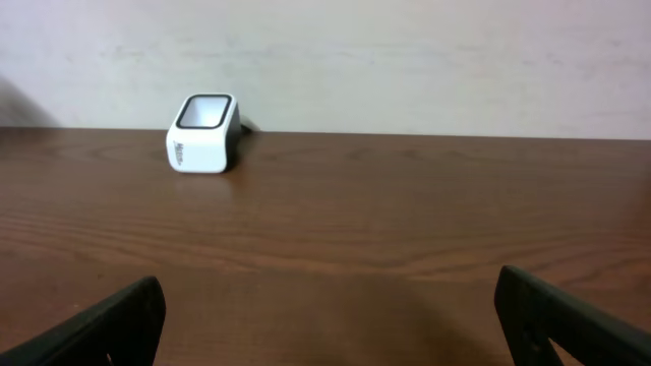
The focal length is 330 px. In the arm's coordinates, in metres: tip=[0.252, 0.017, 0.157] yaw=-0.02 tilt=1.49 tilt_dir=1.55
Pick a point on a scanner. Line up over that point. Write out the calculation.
Scanner: pixel (201, 136)
Going straight down, the gripper lands: below the image
Error right in the image ≈ -0.172 m
Error up in the image ≈ 0.363 m
Image right, in the arm's axes = (cos(yaw), sin(yaw)) = (cos(-0.02), sin(-0.02)) = (1.000, -0.020)
Image up, in the arm's axes = (-sin(yaw), cos(yaw)) = (0.020, 1.000)
Move = error right × image right + error up × image up = -0.172 × (1.000, -0.020) + 0.363 × (0.020, 1.000) = (-0.165, 0.366) m
New position = tip + move = (0.252, 0.017) + (-0.165, 0.366) = (0.087, 0.383) m
Length of the move = √((-0.165)² + 0.366²) = 0.401 m
Already lined up (within 0.02 m)? 0.401 ≥ 0.02, so no
